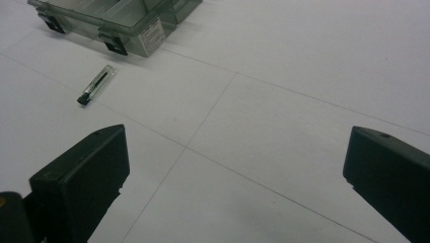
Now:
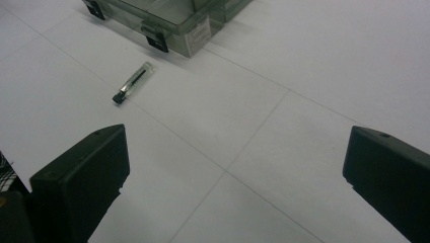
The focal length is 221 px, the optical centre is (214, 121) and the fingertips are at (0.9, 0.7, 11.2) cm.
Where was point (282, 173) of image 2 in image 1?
[235, 141]
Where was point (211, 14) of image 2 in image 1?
[161, 16]
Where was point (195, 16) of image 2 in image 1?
[146, 18]
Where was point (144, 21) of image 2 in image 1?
[100, 28]
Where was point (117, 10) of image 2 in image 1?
[75, 23]
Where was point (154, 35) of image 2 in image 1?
[111, 40]
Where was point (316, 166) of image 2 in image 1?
[263, 131]
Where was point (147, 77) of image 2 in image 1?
[109, 79]
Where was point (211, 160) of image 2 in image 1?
[172, 140]
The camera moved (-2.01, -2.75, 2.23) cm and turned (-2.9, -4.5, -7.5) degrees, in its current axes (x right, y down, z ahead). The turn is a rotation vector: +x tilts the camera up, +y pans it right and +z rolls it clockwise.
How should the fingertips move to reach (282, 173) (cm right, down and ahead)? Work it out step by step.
In image 1: (235, 141)
Lens distortion: small
With the camera's turn undone = (235, 141) rotated by (2.9, 4.5, 7.5) degrees = (250, 134)
Parallax in y = 134 − 173 = -39 px
Pixels from centre = 134 − 121 = 13 px
Depth = (focal length × move down − pixels from centre × move ahead) ÷ parallax = (221 × (-2.75) − 13 × 2.23) ÷ (-39) = (-607.75 − 28.99) ÷ (-39) = -636.74 ÷ (-39) = 16.3 cm
Right of the camera = (x − centre x) × depth ÷ focal length = (282 − 214) × 16.3 ÷ 221 = 5.0 cm
Down from the camera = (y − centre y) × depth ÷ focal length = (173 − 121) × 16.3 ÷ 221 = 3.8 cm
From the fingertips = (right, down, depth) − fingertips = (5.0, 3.8, 16.3) − (0.9, 0.7, 11.2) = (4.1, 3.1, 5.1) cm
Between the fingers? no
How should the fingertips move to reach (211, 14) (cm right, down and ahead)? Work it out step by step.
In image 1: (161, 16)
Lens distortion: small
With the camera's turn undone = (161, 16) rotated by (2.9, 4.5, 7.5) degrees = (193, -2)
Parallax in x = 193 − 211 = -18 px
Pixels from centre = 193 − 214 = -21 px
Depth = (focal length × move right − pixels from centre × move ahead) ÷ parallax = (221 × (-2.01) − (-21) × 2.23) ÷ (-18) = (-444.21 − (-46.83)) ÷ (-18) = -397.38 ÷ (-18) = 22.1 cm
Right of the camera = (x − centre x) × depth ÷ focal length = (211 − 214) × 22.1 ÷ 221 = -0.3 cm
Down from the camera = (y − centre y) × depth ÷ focal length = (14 − 121) × 22.1 ÷ 221 = -10.7 cm
From the fingertips = (right, down, depth) − fingertips = (-0.3, -10.7, 22.1) − (0.9, 0.7, 11.2) = (-1.2, -11.4, 10.9) cm
Between the fingers? no
